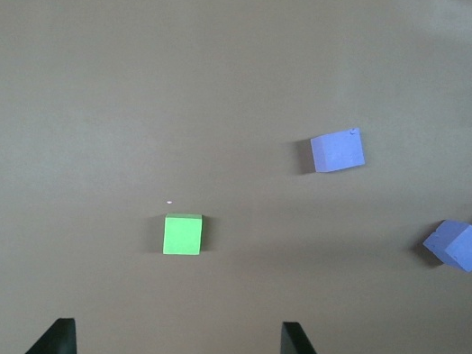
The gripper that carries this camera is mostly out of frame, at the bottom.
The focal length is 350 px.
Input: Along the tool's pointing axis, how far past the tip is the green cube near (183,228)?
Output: Around 16.0 inches
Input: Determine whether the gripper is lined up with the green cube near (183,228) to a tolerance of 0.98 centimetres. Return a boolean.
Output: False
